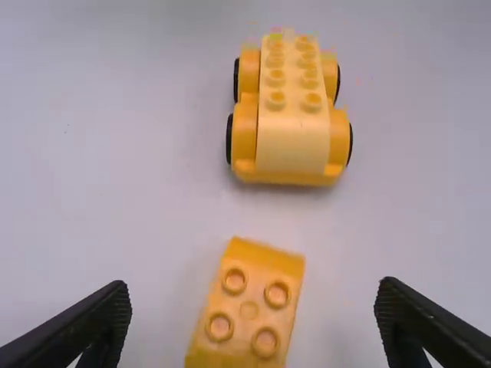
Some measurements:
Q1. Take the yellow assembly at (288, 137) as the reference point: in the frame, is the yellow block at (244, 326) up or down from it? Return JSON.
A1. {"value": "down"}

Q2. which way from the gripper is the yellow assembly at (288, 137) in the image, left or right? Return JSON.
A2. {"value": "right"}

